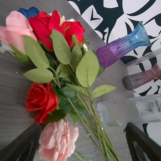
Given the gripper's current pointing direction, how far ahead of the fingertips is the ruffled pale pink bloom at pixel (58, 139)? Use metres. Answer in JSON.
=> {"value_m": 0.029}
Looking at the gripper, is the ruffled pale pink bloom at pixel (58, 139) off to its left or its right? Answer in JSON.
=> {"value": "left"}
